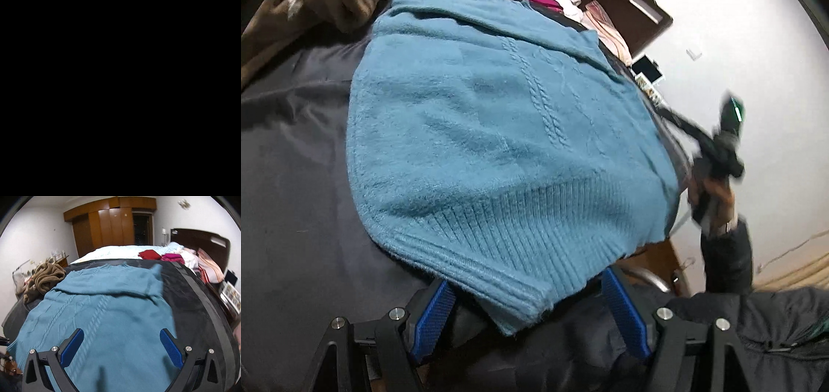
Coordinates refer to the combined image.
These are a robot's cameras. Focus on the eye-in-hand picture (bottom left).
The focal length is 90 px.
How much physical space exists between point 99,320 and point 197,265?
143.2 cm

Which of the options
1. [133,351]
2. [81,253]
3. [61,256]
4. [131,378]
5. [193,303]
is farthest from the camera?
[81,253]

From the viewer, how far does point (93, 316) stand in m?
0.207

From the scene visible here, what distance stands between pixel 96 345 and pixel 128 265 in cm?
38.0

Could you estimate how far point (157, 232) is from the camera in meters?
2.590

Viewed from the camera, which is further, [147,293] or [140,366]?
[147,293]

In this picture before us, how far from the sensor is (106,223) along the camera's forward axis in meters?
2.313

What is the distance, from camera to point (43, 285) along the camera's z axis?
1.033 ft

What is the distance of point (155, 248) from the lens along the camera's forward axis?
1.475 m

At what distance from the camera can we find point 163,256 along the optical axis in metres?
0.943

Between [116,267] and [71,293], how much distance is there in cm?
23.5

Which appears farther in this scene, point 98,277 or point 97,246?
point 97,246

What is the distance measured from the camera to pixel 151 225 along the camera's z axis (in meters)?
2.742

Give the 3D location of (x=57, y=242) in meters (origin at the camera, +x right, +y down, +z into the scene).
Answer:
(-2.166, -2.004, 2.048)

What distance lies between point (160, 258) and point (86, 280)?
100.8 centimetres

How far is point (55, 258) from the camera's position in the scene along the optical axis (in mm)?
1930

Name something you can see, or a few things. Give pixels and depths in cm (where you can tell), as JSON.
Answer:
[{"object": "crumpled brown garment", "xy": [43, 280], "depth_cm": 31.2}, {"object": "wooden wardrobe", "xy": [108, 229], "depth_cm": 247.3}, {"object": "dark headboard", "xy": [200, 239]}]

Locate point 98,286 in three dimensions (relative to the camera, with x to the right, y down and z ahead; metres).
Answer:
(-0.075, -0.052, 0.288)
